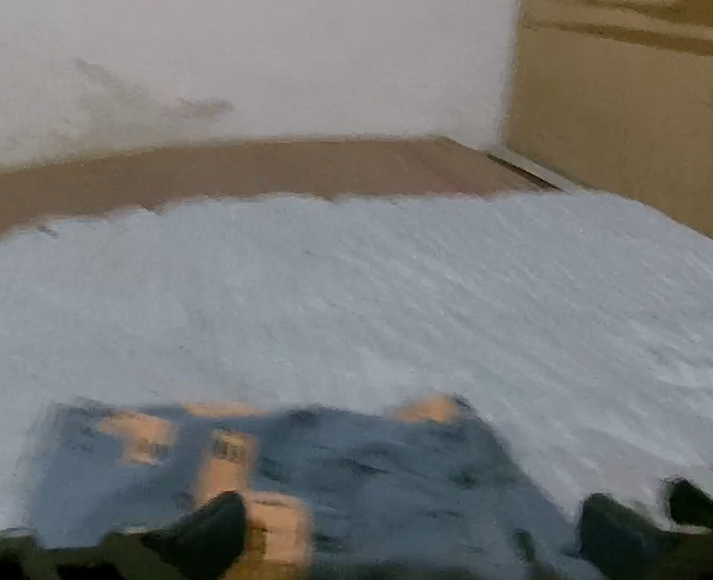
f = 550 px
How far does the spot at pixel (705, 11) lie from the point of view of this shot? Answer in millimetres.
Approx. 746 mm.
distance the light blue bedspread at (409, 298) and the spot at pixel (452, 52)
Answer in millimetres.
Approx. 1185 mm.
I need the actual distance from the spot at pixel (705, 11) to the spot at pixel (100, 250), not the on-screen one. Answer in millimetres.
Approx. 1003 mm.
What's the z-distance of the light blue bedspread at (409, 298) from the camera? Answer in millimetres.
Approx. 426 mm.
